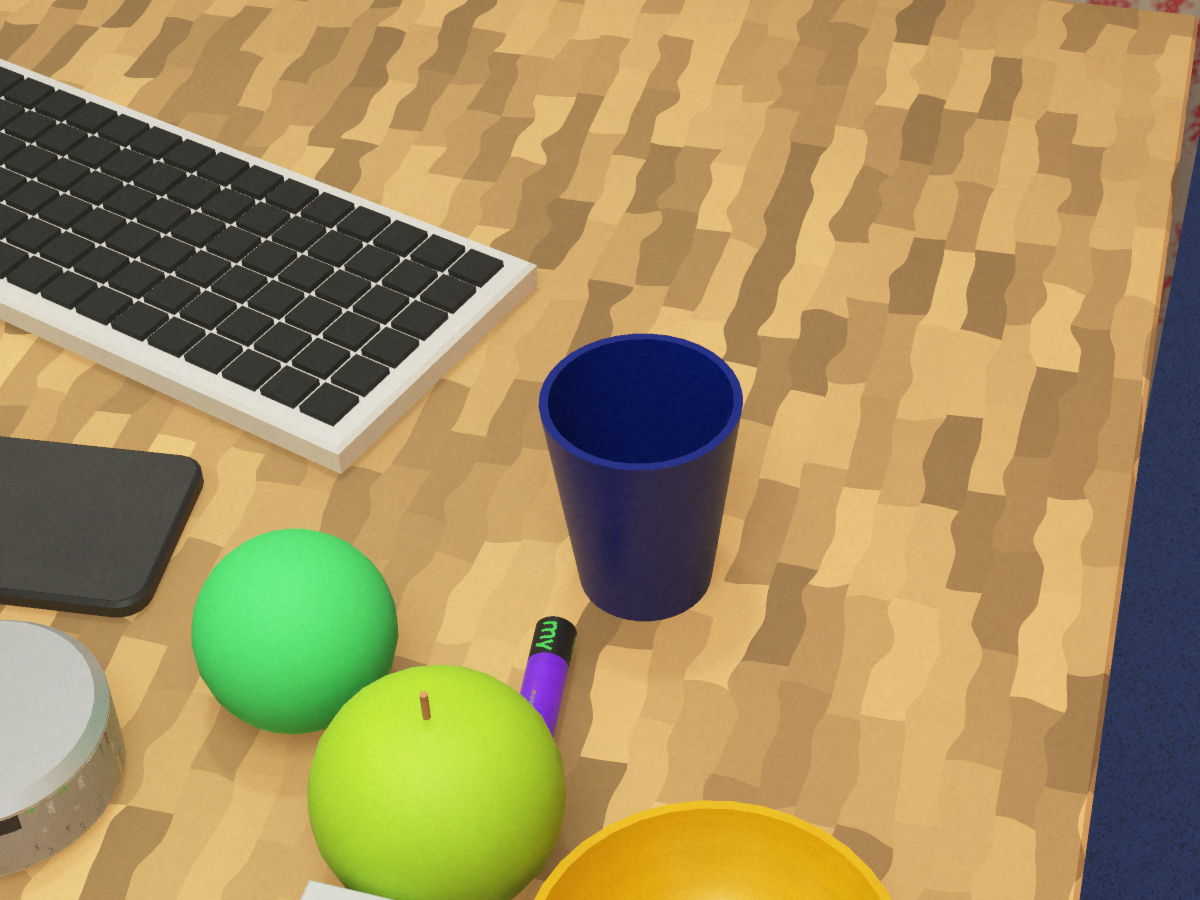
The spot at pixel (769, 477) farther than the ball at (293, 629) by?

4.9 in

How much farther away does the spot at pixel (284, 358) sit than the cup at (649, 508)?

5.2 in

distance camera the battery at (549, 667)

28.0 in

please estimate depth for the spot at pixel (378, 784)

24.1 in

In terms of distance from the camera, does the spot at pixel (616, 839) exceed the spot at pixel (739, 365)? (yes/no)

no

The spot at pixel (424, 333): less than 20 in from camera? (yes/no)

no

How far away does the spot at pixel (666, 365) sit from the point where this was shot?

28.7 in

